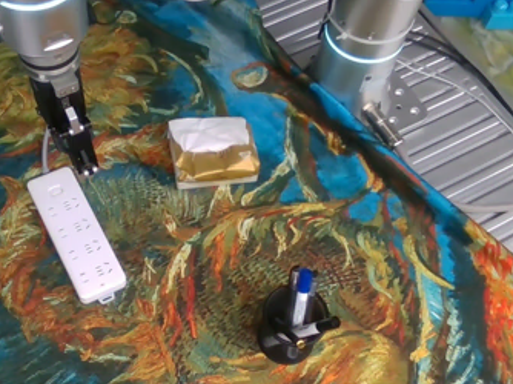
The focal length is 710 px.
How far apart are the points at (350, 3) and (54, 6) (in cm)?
49.1
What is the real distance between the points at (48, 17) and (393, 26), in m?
0.544
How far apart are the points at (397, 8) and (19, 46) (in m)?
0.541
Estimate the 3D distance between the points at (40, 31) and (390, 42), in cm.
56.7
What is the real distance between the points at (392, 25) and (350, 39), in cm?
6.4
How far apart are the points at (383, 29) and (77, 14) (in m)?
0.498
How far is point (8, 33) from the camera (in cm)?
72.1
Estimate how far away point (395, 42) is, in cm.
105.1
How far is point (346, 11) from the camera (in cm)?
102.2
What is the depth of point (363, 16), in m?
1.006
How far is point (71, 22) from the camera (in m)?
0.720
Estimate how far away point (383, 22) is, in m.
1.004
